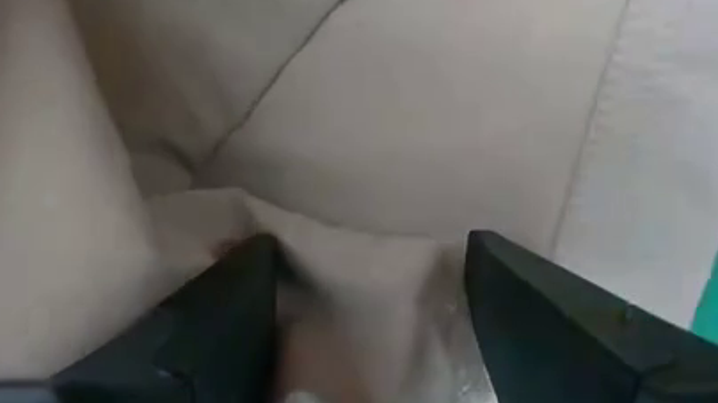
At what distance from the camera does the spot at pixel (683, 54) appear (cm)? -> The spot at pixel (683, 54) lies at roughly 11.0 cm from the camera.
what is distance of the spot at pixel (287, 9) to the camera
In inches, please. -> The spot at pixel (287, 9) is at a depth of 4.5 in.
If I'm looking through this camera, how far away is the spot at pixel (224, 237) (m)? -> The range from the camera to the spot at pixel (224, 237) is 0.109 m.
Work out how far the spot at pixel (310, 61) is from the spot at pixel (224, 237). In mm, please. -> In the real scene, the spot at pixel (310, 61) and the spot at pixel (224, 237) are separated by 40 mm, point to point.
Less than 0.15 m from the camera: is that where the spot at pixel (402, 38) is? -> Yes
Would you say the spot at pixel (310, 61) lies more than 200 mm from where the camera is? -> No
